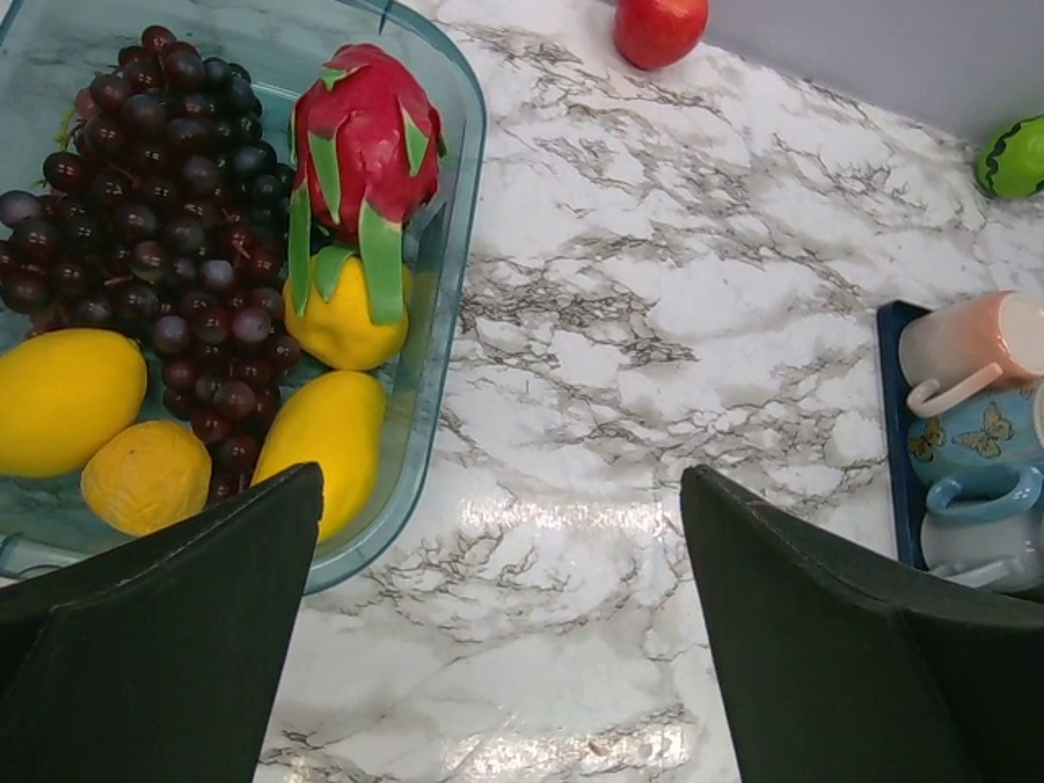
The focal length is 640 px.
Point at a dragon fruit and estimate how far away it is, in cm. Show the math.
Pixel: (367, 142)
Endpoints: (296, 183), (437, 185)
Size in pixels = √((437 - 296)² + (185 - 183)²) = 141 px
Real size ≈ 8.4 cm
Distance = focal length · real size / size in pixels = 640 · 8.4 / 141 = 38.1 cm
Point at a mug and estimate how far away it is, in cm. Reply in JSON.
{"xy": [984, 341], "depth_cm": 52.5}
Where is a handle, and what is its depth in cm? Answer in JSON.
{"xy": [922, 403], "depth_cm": 55.5}
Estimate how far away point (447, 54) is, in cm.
40.9
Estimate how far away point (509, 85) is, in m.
0.521
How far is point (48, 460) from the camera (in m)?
0.308
